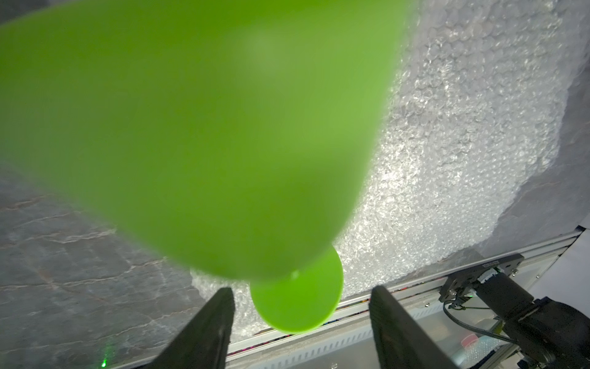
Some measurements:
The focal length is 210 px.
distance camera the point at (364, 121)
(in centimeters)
16 cm or so.
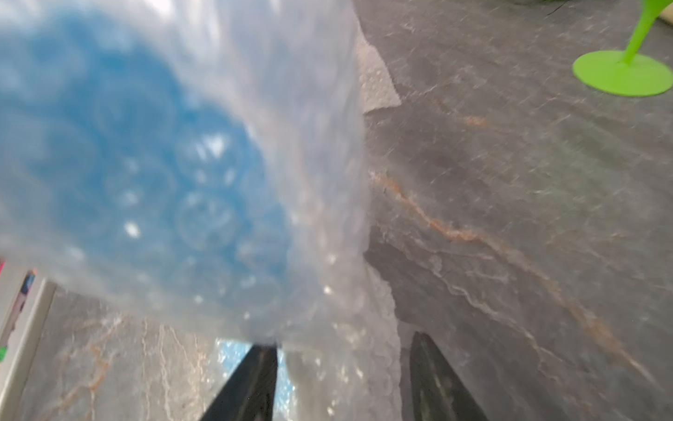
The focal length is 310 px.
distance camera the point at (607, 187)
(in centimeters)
20 cm or so.
